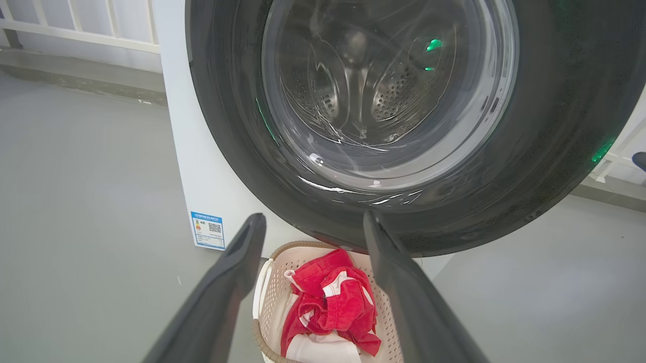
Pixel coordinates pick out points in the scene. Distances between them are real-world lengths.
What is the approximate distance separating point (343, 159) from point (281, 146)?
0.372 feet

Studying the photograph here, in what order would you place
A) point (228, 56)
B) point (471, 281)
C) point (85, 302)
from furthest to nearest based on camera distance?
point (471, 281)
point (85, 302)
point (228, 56)

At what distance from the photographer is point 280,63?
1.186ft

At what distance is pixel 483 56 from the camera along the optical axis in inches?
12.95

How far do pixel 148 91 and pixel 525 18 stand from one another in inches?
48.09

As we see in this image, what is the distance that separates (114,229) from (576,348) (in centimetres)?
118.6

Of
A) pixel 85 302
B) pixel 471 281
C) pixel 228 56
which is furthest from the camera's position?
pixel 471 281

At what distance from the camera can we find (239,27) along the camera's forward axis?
0.313 meters

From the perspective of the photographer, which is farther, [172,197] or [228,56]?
[172,197]

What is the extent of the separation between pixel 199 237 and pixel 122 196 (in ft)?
1.078

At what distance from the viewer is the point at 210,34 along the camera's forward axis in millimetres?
306

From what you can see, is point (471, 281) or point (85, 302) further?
point (471, 281)

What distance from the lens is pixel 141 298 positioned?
51.0cm

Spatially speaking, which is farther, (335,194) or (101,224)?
(101,224)

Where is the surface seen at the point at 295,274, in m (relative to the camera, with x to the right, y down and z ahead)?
(-0.045, 0.181, 0.443)

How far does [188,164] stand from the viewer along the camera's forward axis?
461 mm

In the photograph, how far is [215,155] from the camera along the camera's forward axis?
44.1 cm

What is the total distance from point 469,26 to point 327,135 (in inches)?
9.74

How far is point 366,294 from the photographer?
0.431m

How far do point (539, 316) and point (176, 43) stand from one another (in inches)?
38.65

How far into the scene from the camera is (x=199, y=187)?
49.4 cm

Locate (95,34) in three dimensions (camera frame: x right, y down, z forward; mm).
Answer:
(-929, -571, 978)

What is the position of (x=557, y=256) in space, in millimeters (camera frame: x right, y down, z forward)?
(803, 286, 808)
